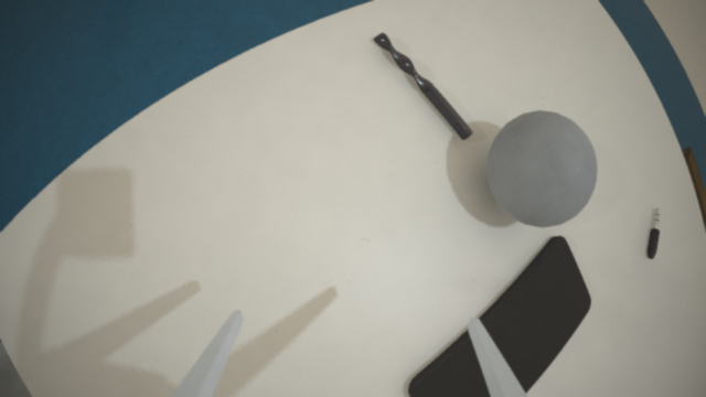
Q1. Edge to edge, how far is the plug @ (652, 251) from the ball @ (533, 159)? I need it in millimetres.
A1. about 186 mm

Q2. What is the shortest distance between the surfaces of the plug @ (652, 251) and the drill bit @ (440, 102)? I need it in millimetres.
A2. about 253 mm

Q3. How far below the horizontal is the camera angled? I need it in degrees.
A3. about 73°

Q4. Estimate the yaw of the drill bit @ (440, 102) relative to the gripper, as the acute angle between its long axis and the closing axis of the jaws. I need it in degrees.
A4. about 46°

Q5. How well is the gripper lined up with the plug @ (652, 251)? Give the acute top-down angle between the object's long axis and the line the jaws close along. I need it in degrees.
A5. about 57°

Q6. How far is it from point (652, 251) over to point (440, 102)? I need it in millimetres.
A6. about 281 mm

